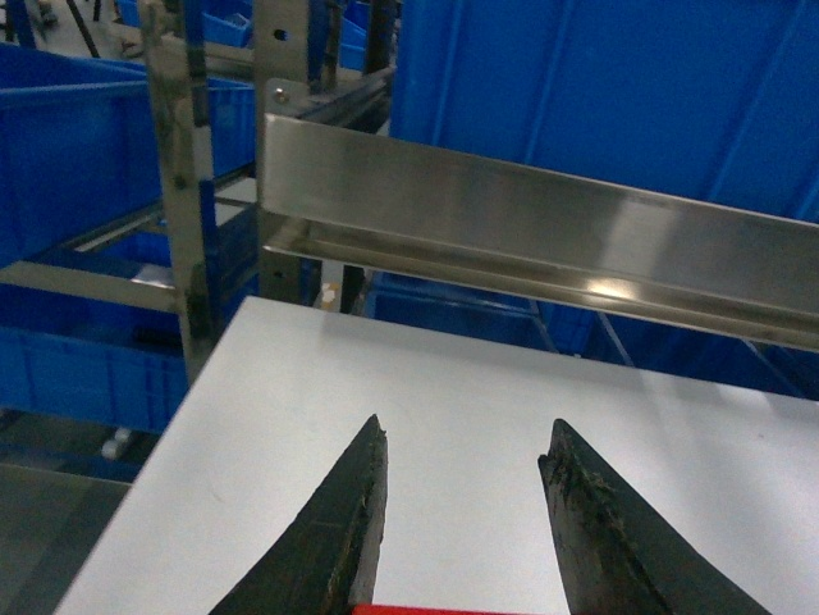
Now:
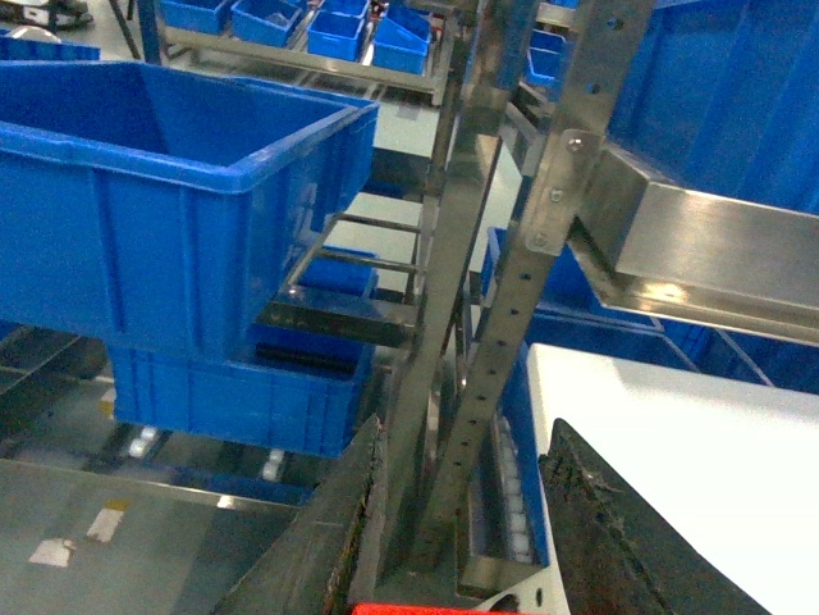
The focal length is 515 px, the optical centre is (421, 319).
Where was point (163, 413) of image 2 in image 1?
[3, 390]
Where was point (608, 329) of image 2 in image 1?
[477, 311]
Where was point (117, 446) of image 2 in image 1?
out of view
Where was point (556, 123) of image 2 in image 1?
[255, 72]
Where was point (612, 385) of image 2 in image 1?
[311, 337]
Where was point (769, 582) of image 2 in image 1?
hidden
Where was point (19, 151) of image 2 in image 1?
out of view
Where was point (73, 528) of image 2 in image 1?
out of view
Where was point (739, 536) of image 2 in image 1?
hidden
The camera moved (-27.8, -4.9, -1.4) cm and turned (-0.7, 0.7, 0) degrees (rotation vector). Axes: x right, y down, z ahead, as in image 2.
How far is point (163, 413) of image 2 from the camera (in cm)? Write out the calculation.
Match in image 1: (3, 390)
Lens distortion: small
Corrected for the turn = (3, 390) rotated by (0.7, -0.7, 0) degrees = (-7, 384)
Disparity in x = -7 − 163 = -170 px
Pixels from centre = -7 − 421 = -428 px
Depth = (focal length × move right − pixels from centre × move ahead) ÷ disparity = (515 × (-27.8) − (-428) × (-1.4)) ÷ (-170) = (-14317 − 599.2) ÷ (-170) = -14916.2 ÷ (-170) = 87.7 cm
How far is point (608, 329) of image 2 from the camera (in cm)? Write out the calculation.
Match in image 1: (477, 311)
Lens distortion: small
Corrected for the turn = (477, 311) rotated by (0.7, -0.7, 0) degrees = (471, 305)
Disparity in x = 471 − 608 = -137 px
Pixels from centre = 471 − 421 = 50 px
Depth = (focal length × move right − pixels from centre × move ahead) ÷ disparity = (515 × (-27.8) − 50 × (-1.4)) ÷ (-137) = (-14317 − (-70)) ÷ (-137) = -14247 ÷ (-137) = 104.0 cm
